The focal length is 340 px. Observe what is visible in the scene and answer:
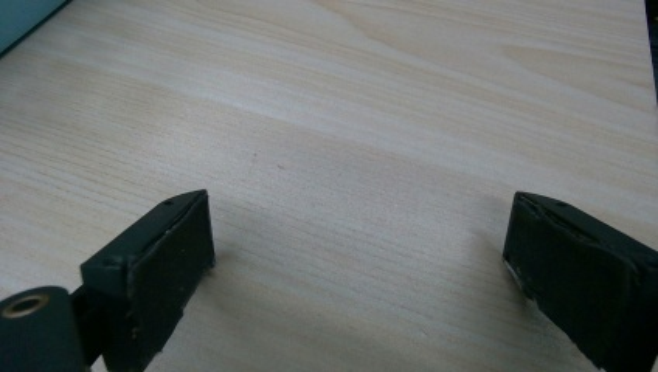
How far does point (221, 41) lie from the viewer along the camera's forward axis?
0.142m

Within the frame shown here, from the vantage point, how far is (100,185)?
111 mm

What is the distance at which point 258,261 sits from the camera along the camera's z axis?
0.326ft

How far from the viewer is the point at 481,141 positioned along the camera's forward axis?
0.118m

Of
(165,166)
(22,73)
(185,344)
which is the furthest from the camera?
(22,73)

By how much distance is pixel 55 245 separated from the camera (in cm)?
10.2

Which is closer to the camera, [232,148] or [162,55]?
[232,148]

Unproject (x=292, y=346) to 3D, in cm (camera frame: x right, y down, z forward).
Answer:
(-0.9, 4.3, 8.9)

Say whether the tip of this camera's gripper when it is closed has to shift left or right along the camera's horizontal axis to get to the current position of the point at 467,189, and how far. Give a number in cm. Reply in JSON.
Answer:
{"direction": "right", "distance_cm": 3.6}

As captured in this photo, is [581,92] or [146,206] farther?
[581,92]

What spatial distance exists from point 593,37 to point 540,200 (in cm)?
11.0

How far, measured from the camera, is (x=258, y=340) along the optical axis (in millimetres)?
90

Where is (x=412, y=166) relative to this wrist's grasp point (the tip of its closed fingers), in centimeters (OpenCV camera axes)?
(1.9, -1.3, 0.1)

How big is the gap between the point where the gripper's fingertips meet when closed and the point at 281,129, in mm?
38

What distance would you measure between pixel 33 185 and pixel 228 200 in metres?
0.067

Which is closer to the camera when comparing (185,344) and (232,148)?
(185,344)

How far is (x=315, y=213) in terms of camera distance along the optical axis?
0.348 feet

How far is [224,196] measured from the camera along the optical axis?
10.9cm

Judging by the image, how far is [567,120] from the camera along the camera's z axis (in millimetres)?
122

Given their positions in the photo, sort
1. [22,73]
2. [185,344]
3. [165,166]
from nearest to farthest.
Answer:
[185,344] < [165,166] < [22,73]

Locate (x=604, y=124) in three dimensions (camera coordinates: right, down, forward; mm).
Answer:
(100, -22, 121)

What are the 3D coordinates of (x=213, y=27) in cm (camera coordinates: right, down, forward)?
(-5.0, -6.9, 14.6)

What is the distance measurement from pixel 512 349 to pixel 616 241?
4.2 centimetres

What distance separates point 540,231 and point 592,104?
8.3 cm

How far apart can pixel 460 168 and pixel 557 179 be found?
32 mm

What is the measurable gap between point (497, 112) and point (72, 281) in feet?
0.491

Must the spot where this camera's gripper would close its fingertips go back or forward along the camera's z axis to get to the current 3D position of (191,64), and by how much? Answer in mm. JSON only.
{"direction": "forward", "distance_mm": 24}
